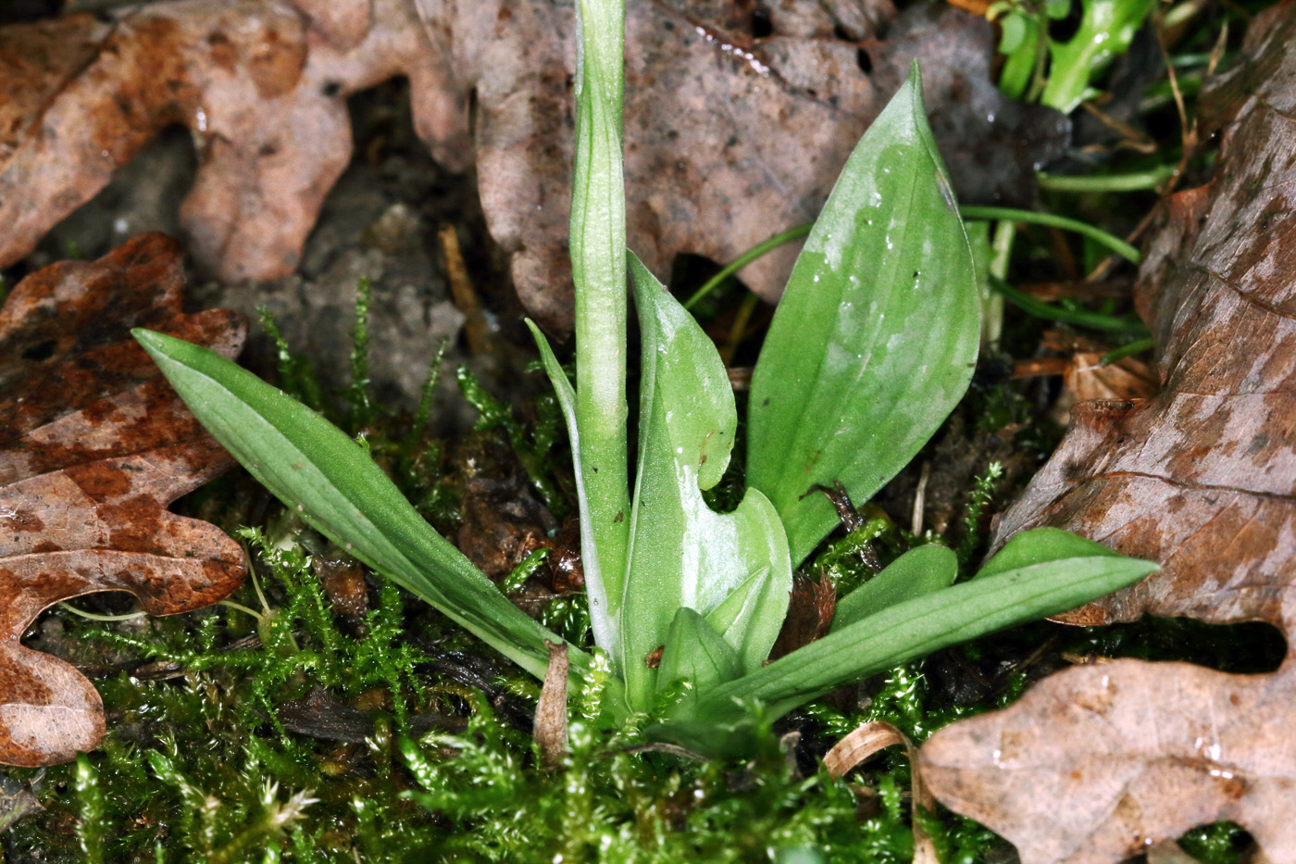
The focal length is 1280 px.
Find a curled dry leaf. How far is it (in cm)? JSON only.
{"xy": [553, 708], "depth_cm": 7.6}
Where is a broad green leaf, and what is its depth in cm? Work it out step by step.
Location: (865, 331)
Opposite edges: (794, 560), (915, 67)
Apparent span = √((915 − 794)² + (560 − 67)²) = 508 px
Real span ≈ 3.4 cm
Depth = focal length × real span / apparent span = 1280 × 3.4 / 508 = 8.6 cm
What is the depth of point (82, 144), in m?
0.108
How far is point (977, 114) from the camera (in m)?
0.107
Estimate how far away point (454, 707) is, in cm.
8.4
